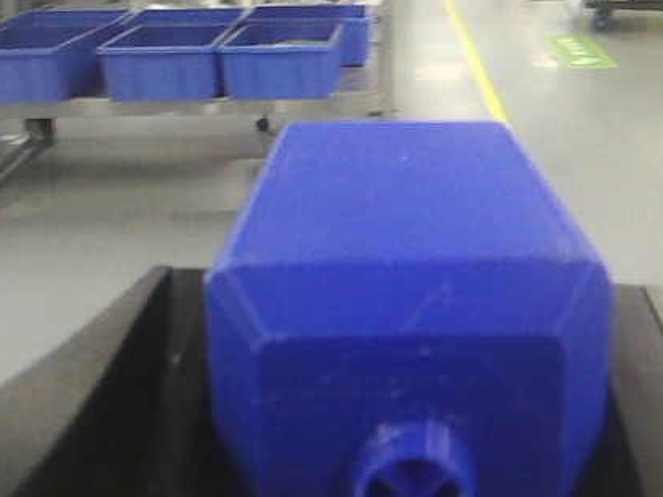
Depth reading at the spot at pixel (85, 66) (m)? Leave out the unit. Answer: 2.63
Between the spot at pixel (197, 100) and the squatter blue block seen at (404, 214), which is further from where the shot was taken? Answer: spot at pixel (197, 100)
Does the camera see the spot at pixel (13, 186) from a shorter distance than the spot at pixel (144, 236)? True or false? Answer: False.
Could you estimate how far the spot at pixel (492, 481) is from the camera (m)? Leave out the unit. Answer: 0.08
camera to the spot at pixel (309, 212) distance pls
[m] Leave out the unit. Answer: 0.09
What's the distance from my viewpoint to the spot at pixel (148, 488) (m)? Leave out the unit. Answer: 0.08
